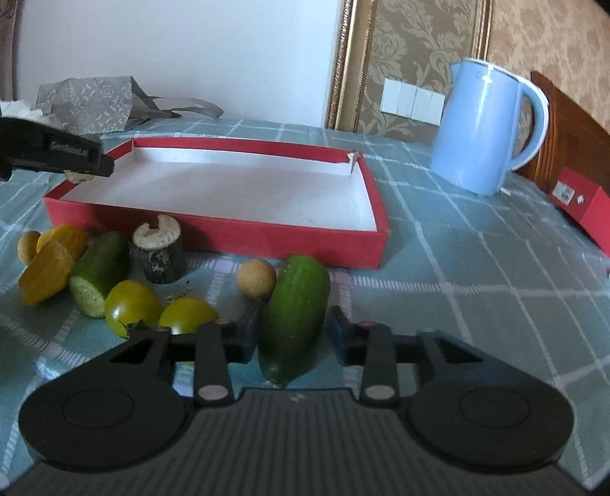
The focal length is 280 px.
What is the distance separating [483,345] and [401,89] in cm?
65.5

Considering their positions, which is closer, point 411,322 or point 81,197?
point 411,322

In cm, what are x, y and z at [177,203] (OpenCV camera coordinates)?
(-11.8, -3.8, 26.5)

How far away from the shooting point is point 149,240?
0.549ft

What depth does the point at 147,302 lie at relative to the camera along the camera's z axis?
0.14 m

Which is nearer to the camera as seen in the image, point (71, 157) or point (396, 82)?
point (71, 157)

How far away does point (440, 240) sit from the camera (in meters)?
0.27

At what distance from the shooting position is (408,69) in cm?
58.1

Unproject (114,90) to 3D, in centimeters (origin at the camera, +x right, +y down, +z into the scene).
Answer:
(-36.4, -30.3, 42.3)

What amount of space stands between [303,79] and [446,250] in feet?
2.11

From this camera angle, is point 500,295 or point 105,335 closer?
point 105,335

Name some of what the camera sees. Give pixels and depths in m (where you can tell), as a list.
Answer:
- dark cut stump (160, 254): 0.168 m
- tan round fruit (256, 281): 0.170 m
- whole green cucumber (294, 316): 0.127 m
- small red box (582, 206)

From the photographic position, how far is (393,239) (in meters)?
0.26

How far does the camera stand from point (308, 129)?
58.0 centimetres

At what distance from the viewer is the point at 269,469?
0.04 metres

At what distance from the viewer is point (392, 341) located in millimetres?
81

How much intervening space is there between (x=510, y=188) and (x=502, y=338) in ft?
1.60

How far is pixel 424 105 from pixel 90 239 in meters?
0.76
